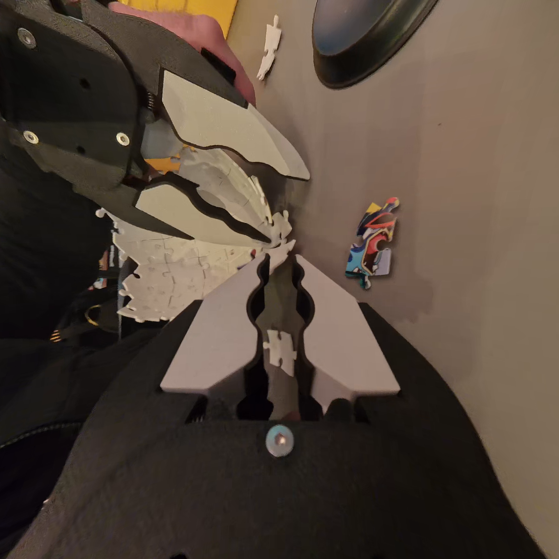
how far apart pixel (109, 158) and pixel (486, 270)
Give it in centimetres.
18 cm
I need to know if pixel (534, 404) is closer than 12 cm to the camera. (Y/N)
Y
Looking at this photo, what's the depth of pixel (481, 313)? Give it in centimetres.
9 cm
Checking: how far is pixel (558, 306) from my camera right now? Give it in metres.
0.07 m
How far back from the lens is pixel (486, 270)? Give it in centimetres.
9 cm
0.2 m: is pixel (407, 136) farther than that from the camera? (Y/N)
N
